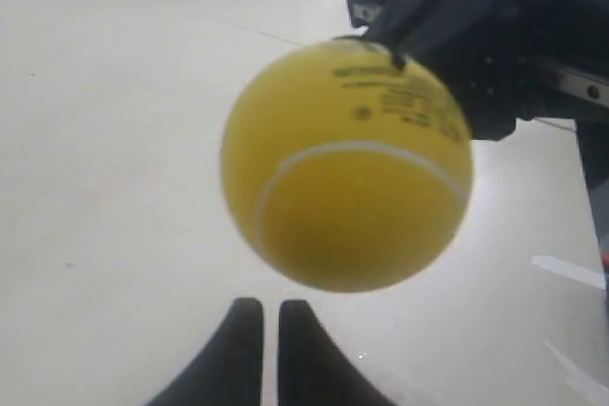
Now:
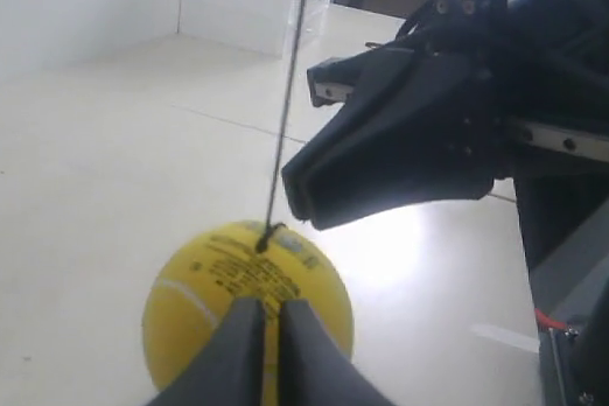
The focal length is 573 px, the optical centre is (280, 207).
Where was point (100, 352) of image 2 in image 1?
[144, 266]
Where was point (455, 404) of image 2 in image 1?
[517, 336]
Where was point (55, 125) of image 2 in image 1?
[84, 31]
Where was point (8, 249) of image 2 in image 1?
[42, 156]
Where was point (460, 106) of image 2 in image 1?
moved
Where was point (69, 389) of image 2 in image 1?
[113, 301]
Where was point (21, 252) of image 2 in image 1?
[56, 160]
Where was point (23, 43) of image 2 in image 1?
out of view
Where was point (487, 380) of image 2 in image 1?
[550, 314]
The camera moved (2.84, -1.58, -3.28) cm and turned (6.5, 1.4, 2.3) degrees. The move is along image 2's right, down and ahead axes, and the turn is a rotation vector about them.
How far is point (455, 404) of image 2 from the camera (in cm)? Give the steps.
Match in image 1: (517, 336)
Lens distortion: small
Without the rotation = (517, 336) rotated by (-6.5, -1.4, -2.3) degrees = (514, 395)
Parallax in x = 514 − 455 = 59 px
Pixels from centre = 514 − 280 = 234 px
Depth = (focal length × move right − pixels from centre × move ahead) ÷ parallax = (573 × 2.84 − 234 × (-3.28)) ÷ 59 = (1627.32 − (-767.52)) ÷ 59 = 2394.84 ÷ 59 = 40.6 cm
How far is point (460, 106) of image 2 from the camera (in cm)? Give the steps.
Match in image 1: it moved, so can't triangulate
Depth ≈ 20.6 cm
